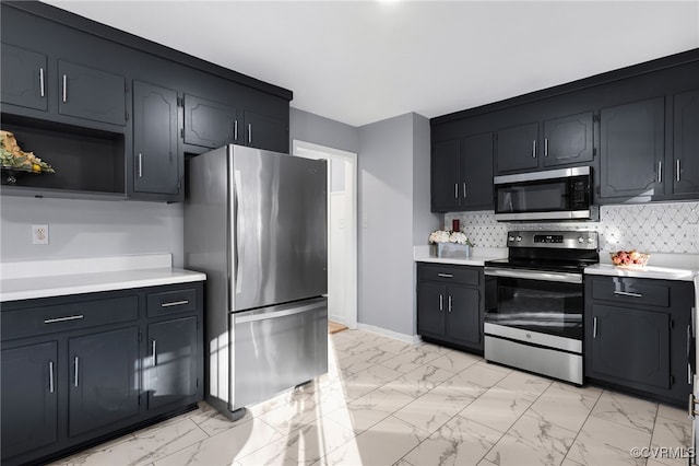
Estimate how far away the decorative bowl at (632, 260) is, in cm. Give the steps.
Endpoints: (610, 258), (648, 259)
Actual size ≈ 29.6 cm
Size in pixels = sqrt((648 - 610)^2 + (259 - 258)^2) = 38 px
Focal length ≈ 360 px
Distance from the camera = focal length * actual size / size in pixels = 360 * 29.6 / 38 = 280.4 cm
